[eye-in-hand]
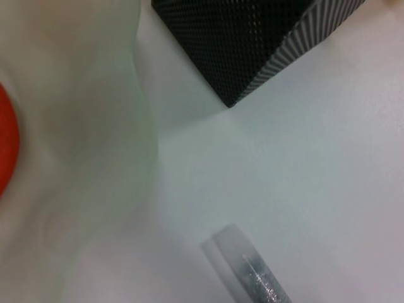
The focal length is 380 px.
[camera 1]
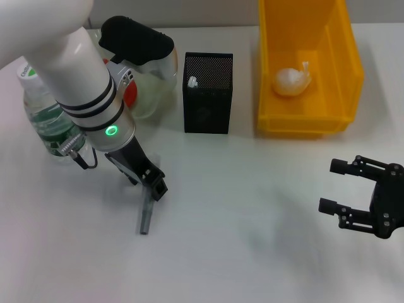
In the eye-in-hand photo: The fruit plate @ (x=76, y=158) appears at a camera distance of 18.8 centimetres.
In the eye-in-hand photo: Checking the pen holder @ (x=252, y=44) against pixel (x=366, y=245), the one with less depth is the pen holder @ (x=252, y=44).
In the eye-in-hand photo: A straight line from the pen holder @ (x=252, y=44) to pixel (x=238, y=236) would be 9.9 centimetres long.
